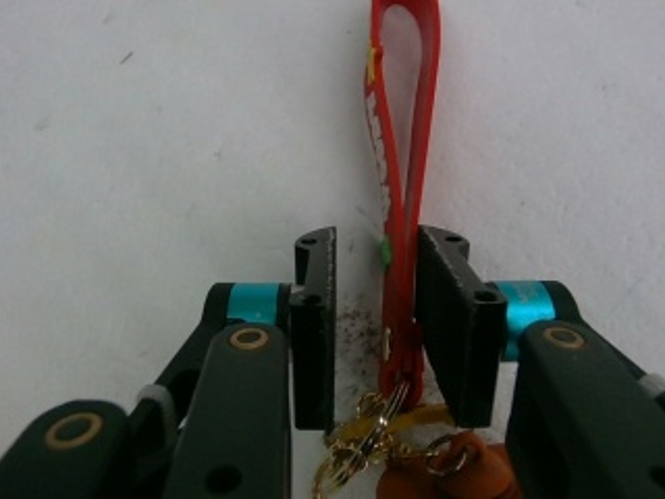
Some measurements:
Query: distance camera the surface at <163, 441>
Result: About 6 cm.
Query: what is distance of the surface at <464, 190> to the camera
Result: About 12 cm.
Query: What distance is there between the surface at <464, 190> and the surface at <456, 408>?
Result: About 6 cm.
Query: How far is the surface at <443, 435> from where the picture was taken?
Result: About 9 cm.
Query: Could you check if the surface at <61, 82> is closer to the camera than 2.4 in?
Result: No.
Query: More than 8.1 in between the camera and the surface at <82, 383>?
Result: No.
